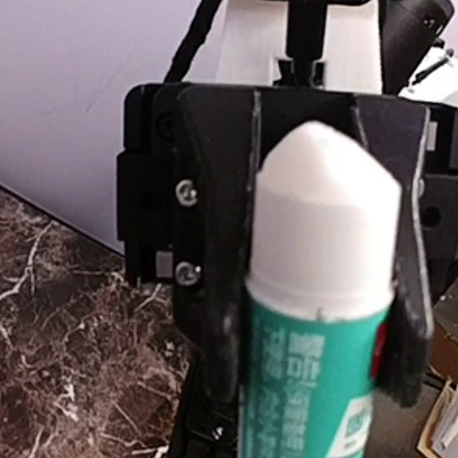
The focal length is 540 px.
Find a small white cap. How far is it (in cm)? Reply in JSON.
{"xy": [326, 197], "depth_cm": 6.7}
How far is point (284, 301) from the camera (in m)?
0.07
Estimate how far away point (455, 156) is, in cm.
14.5
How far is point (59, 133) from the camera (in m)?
0.71
